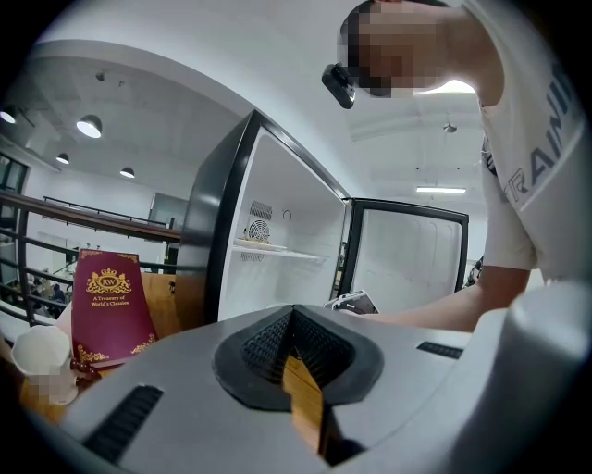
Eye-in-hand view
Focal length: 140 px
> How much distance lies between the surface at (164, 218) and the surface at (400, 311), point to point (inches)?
Around 230in, point to point.
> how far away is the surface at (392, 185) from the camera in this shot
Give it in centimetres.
340cm from the camera.
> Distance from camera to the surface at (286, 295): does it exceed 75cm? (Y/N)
N
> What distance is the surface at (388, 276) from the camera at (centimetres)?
About 37cm.
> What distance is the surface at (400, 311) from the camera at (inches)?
I'd say 13in.
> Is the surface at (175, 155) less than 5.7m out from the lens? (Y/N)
Y
